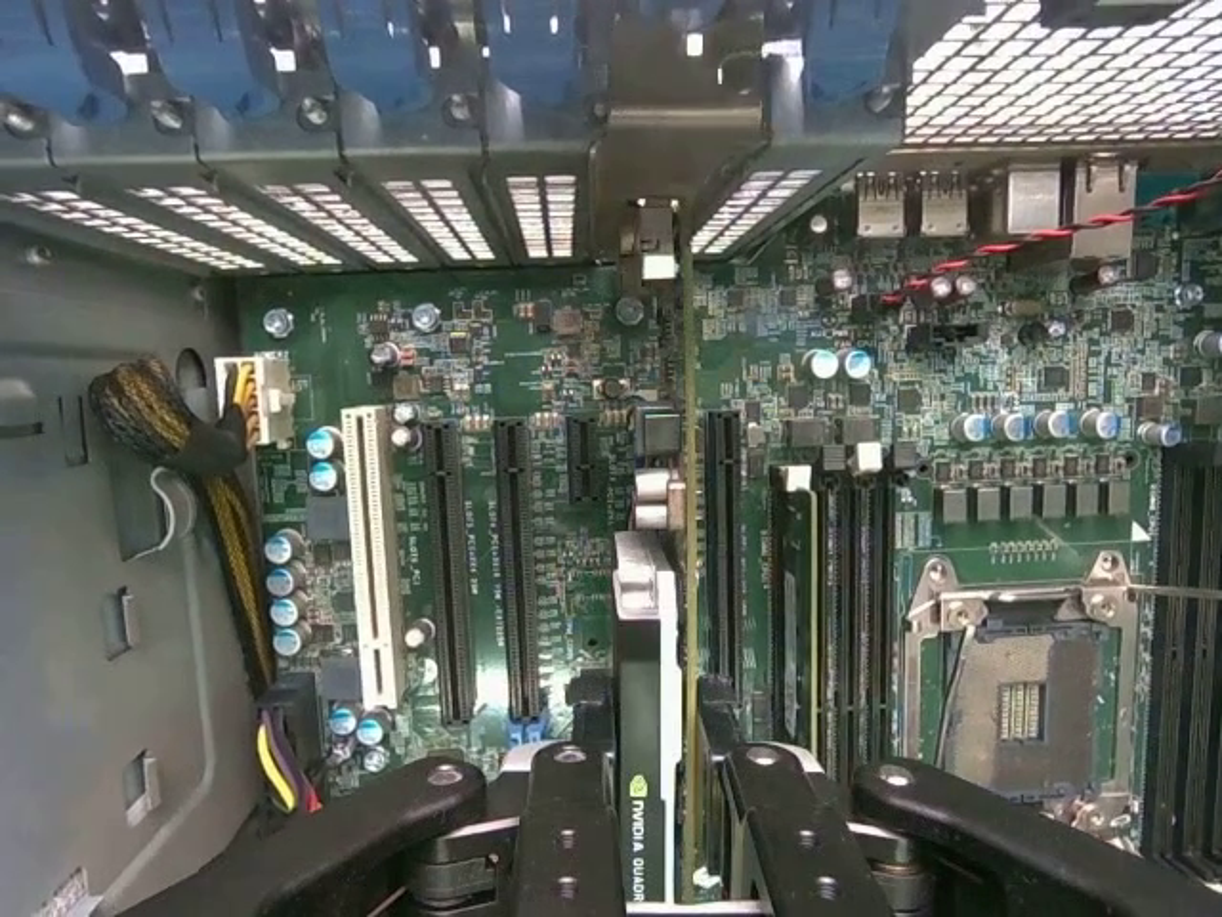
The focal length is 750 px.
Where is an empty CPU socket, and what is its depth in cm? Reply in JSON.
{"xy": [1024, 700], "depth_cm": 23.7}
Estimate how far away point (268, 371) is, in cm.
19.7
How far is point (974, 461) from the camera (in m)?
0.228
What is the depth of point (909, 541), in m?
0.230
